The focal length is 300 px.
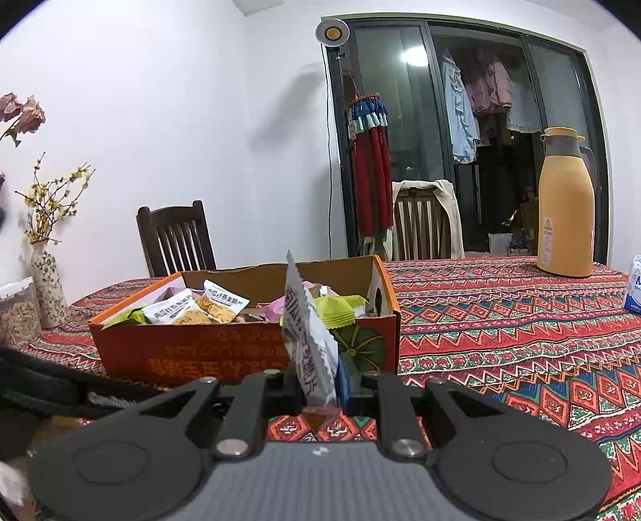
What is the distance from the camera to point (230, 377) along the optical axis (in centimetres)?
25.0

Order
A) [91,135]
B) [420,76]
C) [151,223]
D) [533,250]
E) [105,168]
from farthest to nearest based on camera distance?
[533,250] > [420,76] > [151,223] > [105,168] > [91,135]

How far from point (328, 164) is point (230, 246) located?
83.6cm

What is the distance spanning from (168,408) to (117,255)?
95.4 centimetres

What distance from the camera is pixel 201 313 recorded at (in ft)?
0.962

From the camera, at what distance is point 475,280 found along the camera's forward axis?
0.490 metres

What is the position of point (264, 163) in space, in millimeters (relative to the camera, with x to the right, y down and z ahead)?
(-382, -845, 1853)

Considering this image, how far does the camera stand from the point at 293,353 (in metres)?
0.106

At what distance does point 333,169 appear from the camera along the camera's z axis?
1.843 meters

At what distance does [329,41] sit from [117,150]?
49.25 inches

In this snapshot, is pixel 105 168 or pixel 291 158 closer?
pixel 105 168

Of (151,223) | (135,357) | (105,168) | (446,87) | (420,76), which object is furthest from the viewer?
(446,87)

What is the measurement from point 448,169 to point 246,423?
6.956ft

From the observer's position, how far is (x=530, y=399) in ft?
0.608

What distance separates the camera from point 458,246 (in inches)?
60.46

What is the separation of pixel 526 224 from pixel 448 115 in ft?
6.689

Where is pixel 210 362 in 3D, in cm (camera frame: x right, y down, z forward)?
(-9.8, 6.4, 24.6)

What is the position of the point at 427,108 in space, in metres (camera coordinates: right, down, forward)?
(0.751, -1.280, 1.722)

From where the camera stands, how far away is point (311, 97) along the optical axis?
1.703 meters

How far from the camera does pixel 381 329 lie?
0.220 metres

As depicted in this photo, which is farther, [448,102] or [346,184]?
[448,102]

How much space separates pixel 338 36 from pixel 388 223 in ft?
3.672

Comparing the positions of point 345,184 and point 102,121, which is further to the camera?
point 345,184
